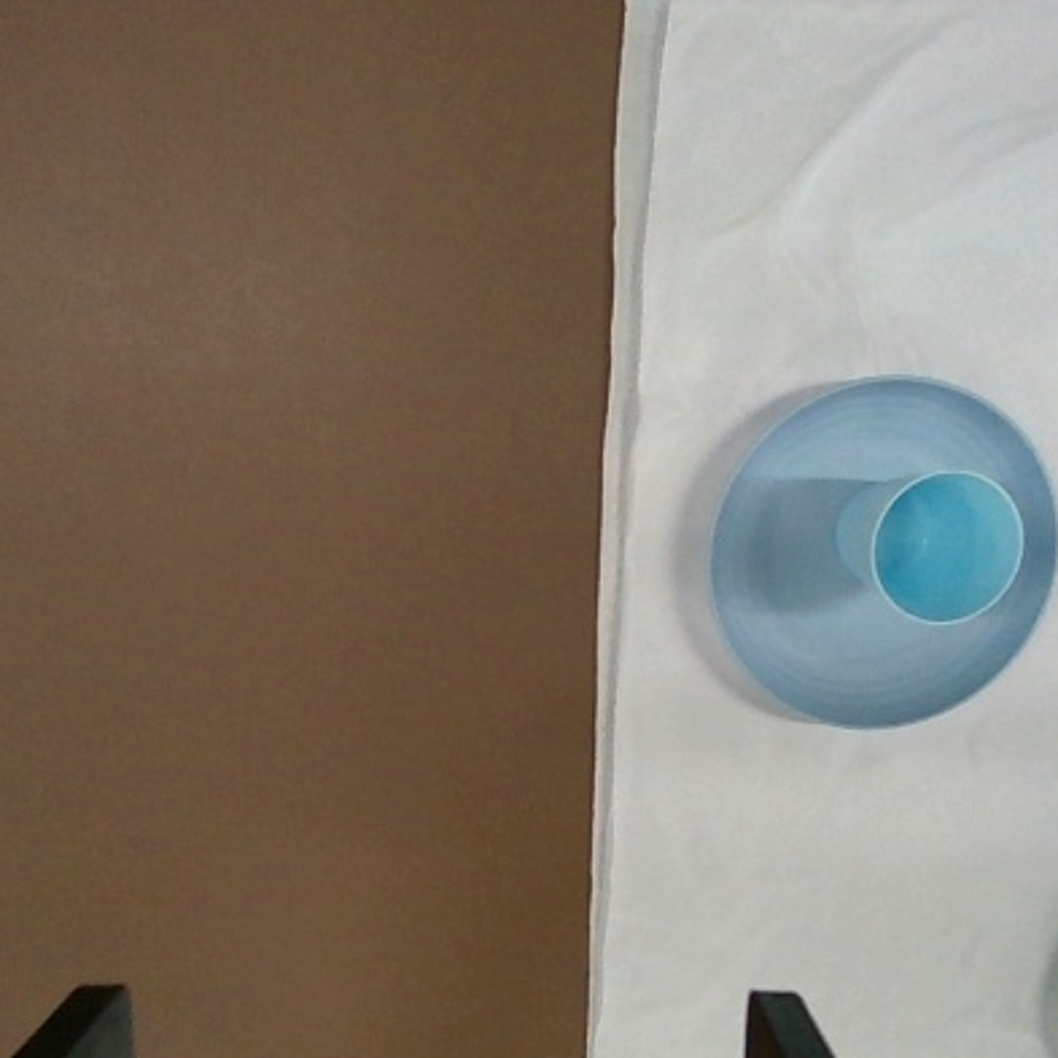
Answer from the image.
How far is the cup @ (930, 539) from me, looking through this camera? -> ~55.9 cm
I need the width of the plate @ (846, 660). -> ~19.5 cm
